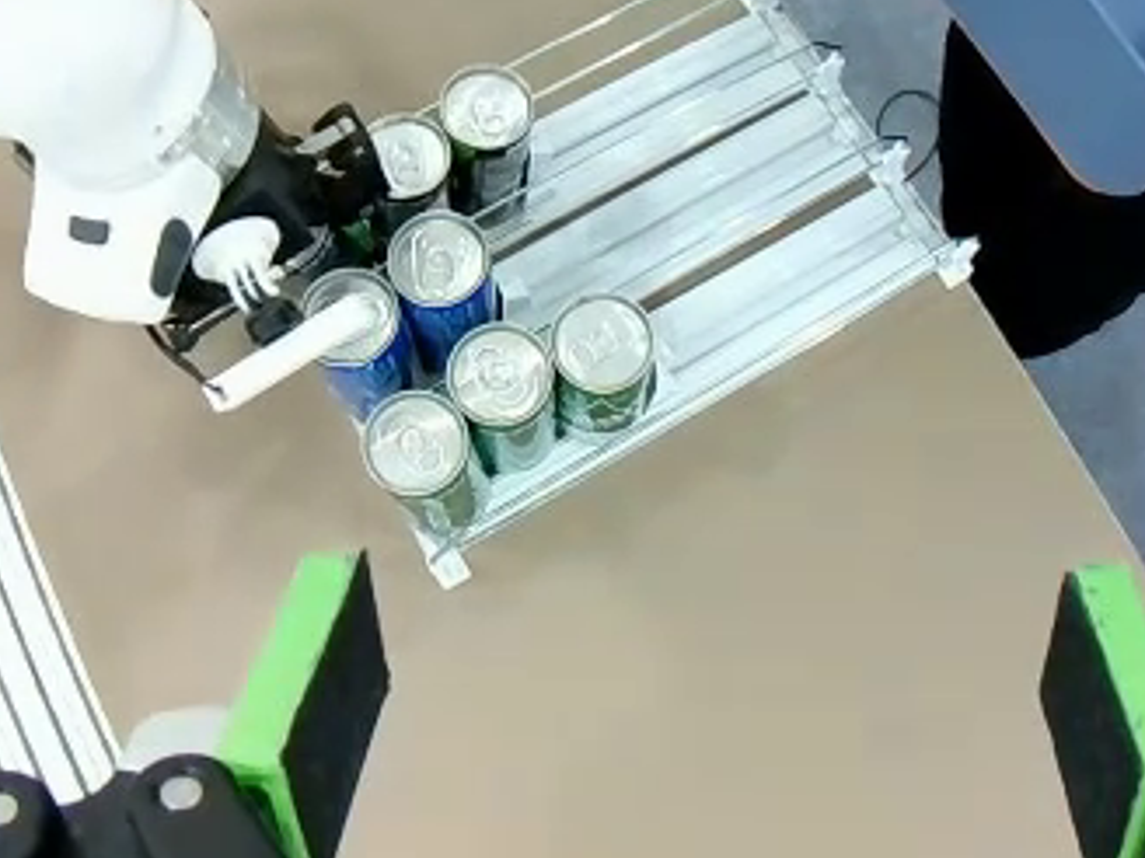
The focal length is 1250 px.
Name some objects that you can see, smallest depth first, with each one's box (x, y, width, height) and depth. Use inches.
1. green beverage can: [363, 391, 115, 150], 22.9 in
2. green beverage can: [447, 324, 112, 150], 23.5 in
3. blue beverage can: [300, 269, 115, 150], 23.8 in
4. green beverage can: [552, 296, 104, 140], 24.1 in
5. blue beverage can: [387, 209, 112, 164], 24.3 in
6. green beverage can: [370, 115, 84, 119], 25.6 in
7. green beverage can: [440, 66, 94, 150], 26.2 in

